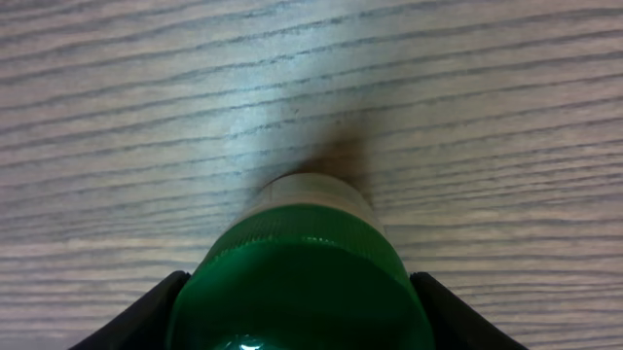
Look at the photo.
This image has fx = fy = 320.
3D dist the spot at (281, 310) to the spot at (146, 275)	0.120 meters
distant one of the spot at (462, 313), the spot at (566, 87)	the spot at (566, 87)
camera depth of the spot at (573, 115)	0.147 meters
